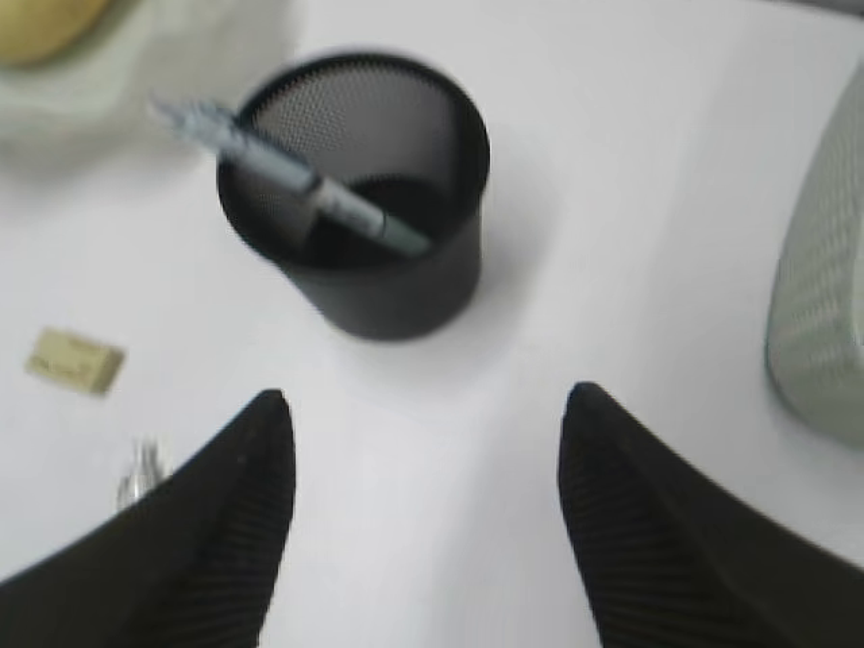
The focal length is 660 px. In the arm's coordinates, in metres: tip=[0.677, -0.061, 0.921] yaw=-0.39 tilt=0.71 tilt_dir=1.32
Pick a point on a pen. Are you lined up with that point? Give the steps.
Pen: at (290, 177)
Where the gripper would land, going straight down: (464, 466)
Offset right in the image ≈ -0.053 m
Offset up in the image ≈ 0.092 m
Image right, in the arm's axes = (cos(yaw), sin(yaw)) = (cos(-0.39), sin(-0.39)) = (0.925, -0.380)
Image up, in the arm's axes = (-sin(yaw), cos(yaw)) = (0.380, 0.925)
Move = offset right · image right + offset up · image up = -0.053 · (0.925, -0.380) + 0.092 · (0.380, 0.925) = (-0.014, 0.105) m
New position = tip + move = (0.677, -0.061) + (-0.014, 0.105) = (0.663, 0.044) m
Length of the move = √((-0.014)² + 0.105²) = 0.106 m
Lined up (within 0.02 m)? 0.106 ≥ 0.02, so no
